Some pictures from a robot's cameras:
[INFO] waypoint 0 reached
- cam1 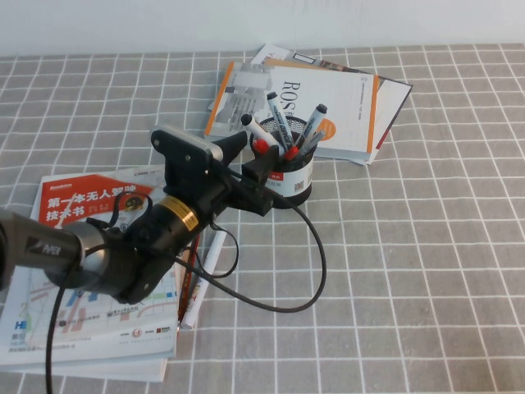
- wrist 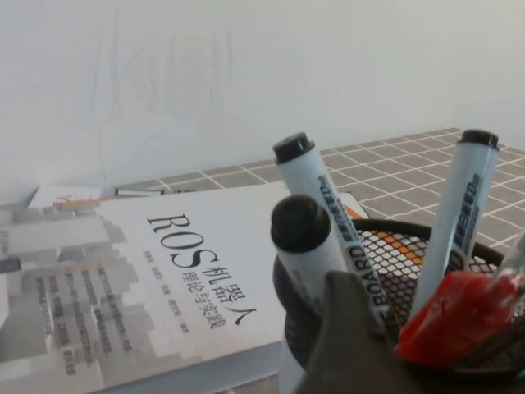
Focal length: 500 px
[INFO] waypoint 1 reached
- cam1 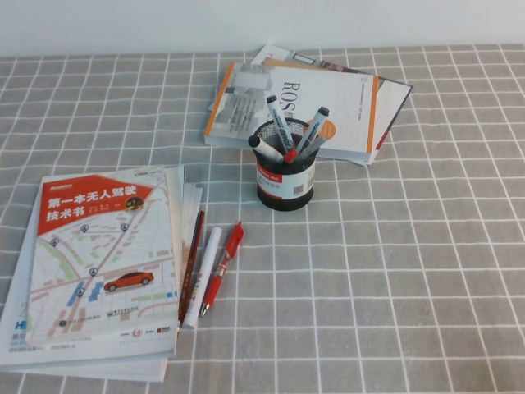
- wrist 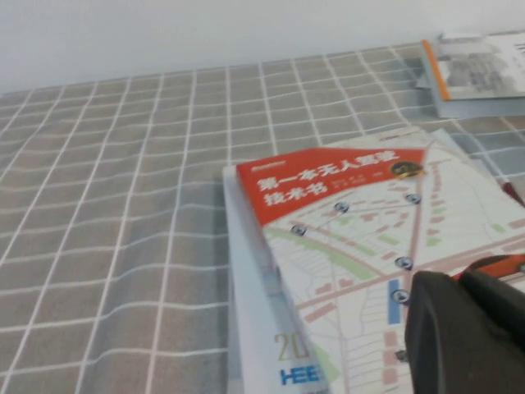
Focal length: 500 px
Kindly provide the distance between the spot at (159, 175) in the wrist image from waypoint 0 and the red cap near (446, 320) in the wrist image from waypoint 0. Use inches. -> ~16.4 inches
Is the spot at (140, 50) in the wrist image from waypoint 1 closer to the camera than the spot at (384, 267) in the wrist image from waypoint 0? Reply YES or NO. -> NO
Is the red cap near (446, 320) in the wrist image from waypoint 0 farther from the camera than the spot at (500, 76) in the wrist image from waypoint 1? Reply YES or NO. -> NO
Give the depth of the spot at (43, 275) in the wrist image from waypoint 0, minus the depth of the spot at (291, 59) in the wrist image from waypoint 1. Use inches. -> -18.0 inches
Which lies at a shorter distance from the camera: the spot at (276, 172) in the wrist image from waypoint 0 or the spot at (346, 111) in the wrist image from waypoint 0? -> the spot at (276, 172) in the wrist image from waypoint 0
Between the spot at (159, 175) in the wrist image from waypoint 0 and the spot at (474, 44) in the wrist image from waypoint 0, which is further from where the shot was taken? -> the spot at (474, 44) in the wrist image from waypoint 0
